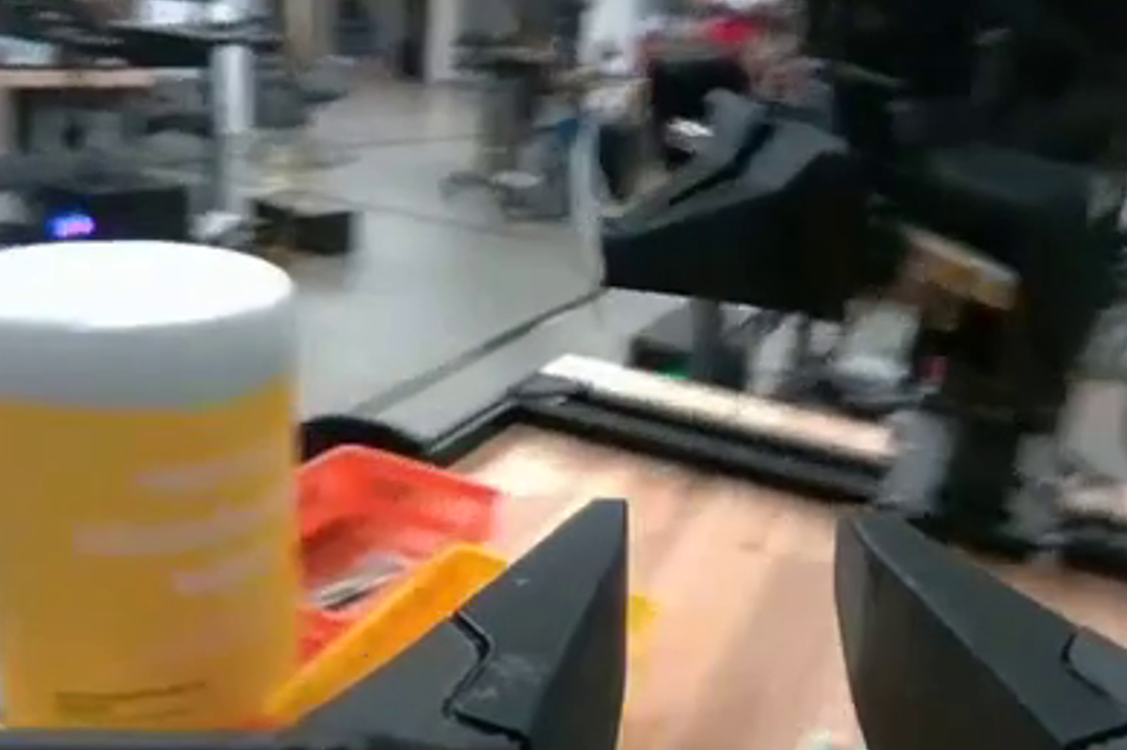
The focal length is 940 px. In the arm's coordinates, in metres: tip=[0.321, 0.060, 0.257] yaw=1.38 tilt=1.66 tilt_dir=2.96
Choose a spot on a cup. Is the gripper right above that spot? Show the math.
Cup: at (128, 482)
Going straight down, the gripper lands: below the picture
Gap right in the picture: about -0.168 m
Gap up in the picture: about 0.177 m
Picture right, in the arm's axes = (cos(yaw), sin(yaw)) = (cos(1.38), sin(1.38)) = (0.190, 0.982)
Picture up, in the arm's axes = (-sin(yaw), cos(yaw)) = (-0.982, 0.190)
Move = gap right * picture right + gap up * picture up = -0.168 * (0.190, 0.982) + 0.177 * (-0.982, 0.190) = (-0.206, -0.131) m
Target = tip + move = (0.321, 0.060) + (-0.206, -0.131) = (0.115, -0.071) m
Distance to move = sqrt((-0.206)^2 + (-0.131)^2) = 0.244 m
Lined up (within 0.02 m)? 0.244 >= 0.02, so no
